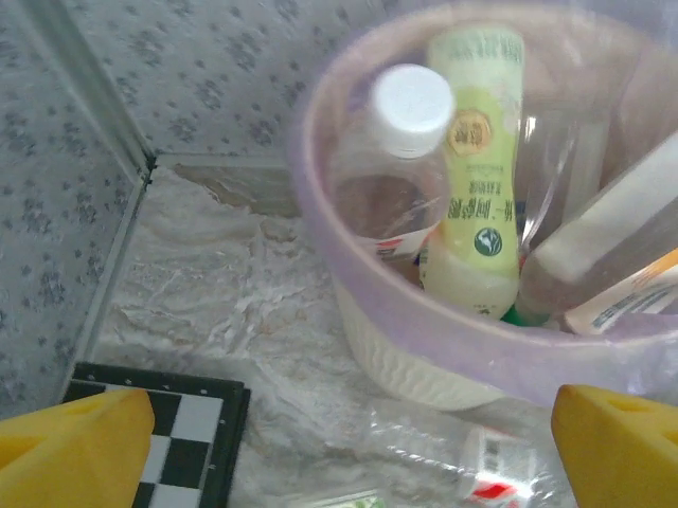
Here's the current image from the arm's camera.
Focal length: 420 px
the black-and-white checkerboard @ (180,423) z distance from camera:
402 mm
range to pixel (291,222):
565 mm
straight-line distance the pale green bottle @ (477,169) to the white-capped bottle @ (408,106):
112 mm
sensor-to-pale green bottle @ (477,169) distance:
248 mm
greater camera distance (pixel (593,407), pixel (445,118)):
pixel (445,118)
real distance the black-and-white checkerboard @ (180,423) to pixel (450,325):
328 mm
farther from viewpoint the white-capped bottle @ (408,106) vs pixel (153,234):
pixel (153,234)
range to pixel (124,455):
83 mm
